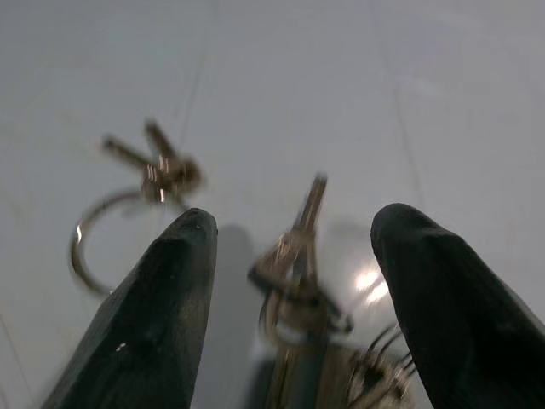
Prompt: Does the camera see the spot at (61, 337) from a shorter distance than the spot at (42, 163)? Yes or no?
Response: yes

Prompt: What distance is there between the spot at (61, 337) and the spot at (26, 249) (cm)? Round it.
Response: 3 centimeters

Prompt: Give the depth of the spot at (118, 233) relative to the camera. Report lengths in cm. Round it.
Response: 12 centimeters

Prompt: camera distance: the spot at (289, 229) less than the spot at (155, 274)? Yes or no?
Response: no

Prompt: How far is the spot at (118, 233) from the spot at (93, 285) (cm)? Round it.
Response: 2 centimeters

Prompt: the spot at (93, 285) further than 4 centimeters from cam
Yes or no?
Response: yes

